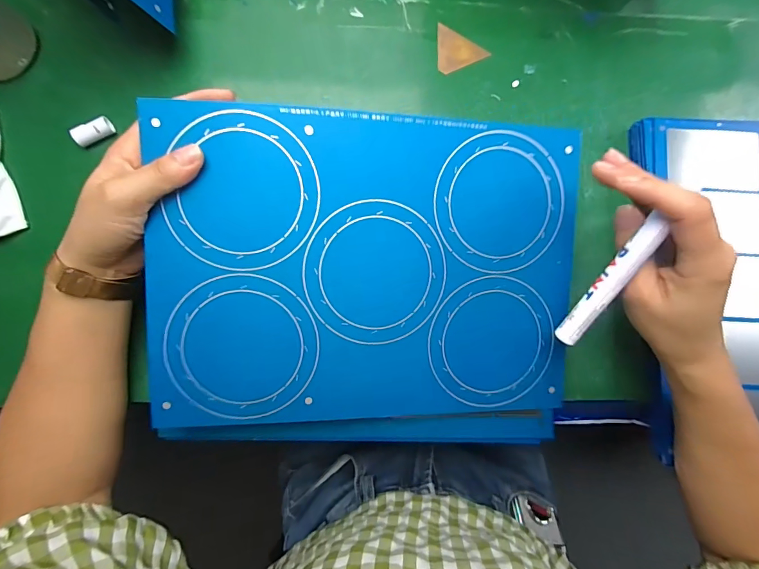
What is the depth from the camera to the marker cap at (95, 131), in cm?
32.4
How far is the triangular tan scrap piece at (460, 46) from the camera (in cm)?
35.1
